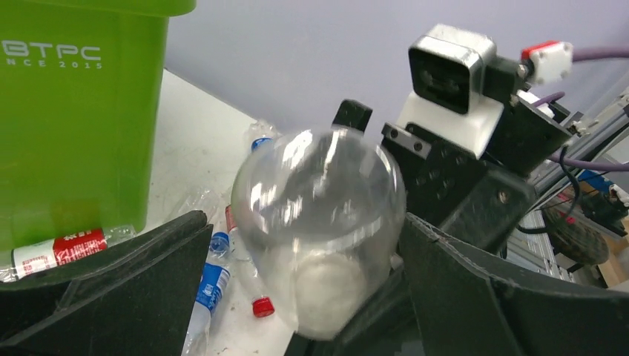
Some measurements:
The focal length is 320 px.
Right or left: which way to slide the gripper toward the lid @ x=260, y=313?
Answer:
The answer is left.
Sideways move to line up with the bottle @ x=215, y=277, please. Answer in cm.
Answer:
Approximately 12.2 centimeters to the left.
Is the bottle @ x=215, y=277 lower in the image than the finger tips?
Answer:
Yes.
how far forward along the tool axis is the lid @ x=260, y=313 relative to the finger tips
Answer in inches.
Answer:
Approximately 2.4 inches.
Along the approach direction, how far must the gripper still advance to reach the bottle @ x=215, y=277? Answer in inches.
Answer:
Around 3.3 inches to go.
